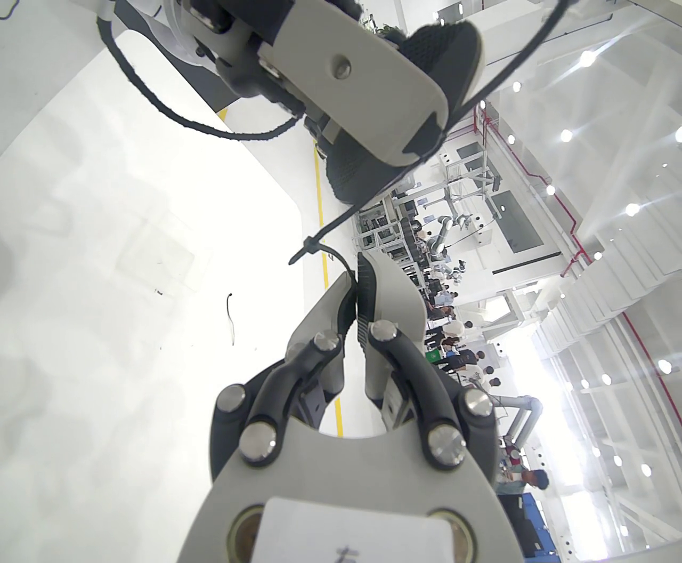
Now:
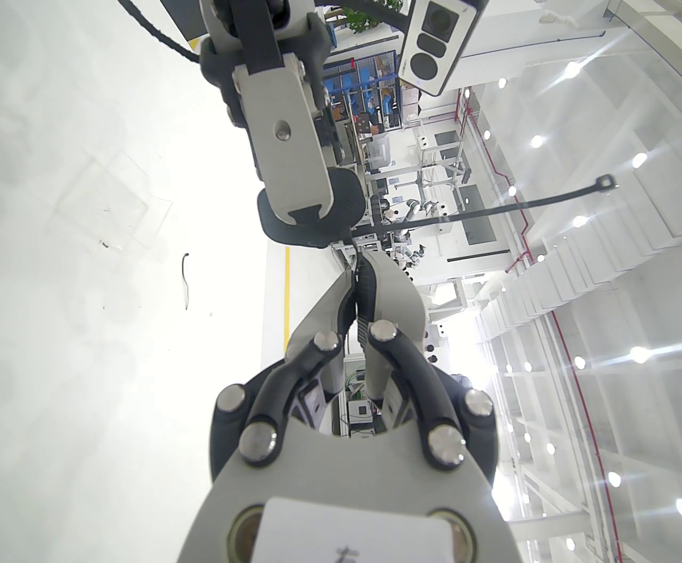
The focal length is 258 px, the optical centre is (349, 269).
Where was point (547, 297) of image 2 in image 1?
[615, 297]
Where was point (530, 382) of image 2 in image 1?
[612, 397]
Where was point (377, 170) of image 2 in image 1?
[403, 194]
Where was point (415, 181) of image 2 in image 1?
[444, 197]
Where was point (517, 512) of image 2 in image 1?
[615, 546]
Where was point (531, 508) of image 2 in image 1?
[631, 540]
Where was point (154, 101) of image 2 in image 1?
[192, 166]
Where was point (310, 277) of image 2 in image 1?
hidden
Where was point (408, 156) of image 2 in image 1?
[433, 175]
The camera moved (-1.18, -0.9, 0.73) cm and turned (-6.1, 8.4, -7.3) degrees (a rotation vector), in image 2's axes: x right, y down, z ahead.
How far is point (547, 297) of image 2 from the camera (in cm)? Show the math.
Same point in image 1: (615, 297)
Lens distortion: too large to triangulate
Depth ≈ 464.5 cm
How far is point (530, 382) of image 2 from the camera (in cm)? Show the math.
Same point in image 1: (612, 397)
Lens distortion: too large to triangulate
Depth ≈ 572.2 cm
